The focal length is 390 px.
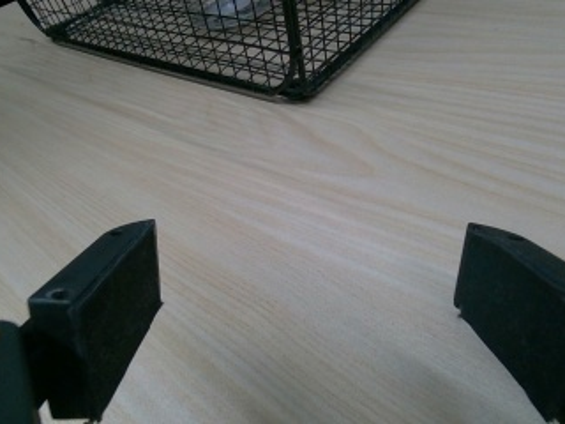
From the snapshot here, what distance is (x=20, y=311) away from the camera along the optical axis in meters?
0.156

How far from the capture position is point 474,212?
0.152 metres

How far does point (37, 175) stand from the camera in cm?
22.2

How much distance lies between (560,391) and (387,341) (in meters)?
0.061

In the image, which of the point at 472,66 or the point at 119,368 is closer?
the point at 119,368

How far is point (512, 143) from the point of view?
0.568 feet

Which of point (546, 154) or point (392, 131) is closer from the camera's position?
point (546, 154)

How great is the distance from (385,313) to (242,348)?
5.0 centimetres

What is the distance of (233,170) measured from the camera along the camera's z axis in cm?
19.4

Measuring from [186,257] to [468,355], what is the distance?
0.360 ft

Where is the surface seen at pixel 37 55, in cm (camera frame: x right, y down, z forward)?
(-23.6, -15.1, 36.0)

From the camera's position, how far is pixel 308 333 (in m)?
0.131

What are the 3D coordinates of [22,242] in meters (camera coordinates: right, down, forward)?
(-0.129, 0.015, 0.185)

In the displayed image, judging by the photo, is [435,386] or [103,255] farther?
[435,386]

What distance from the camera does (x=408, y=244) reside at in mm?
148

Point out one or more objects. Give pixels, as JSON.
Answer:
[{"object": "basket", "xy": [285, 60]}]

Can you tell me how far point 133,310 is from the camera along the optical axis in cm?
7.8

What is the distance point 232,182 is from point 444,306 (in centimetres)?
10.8
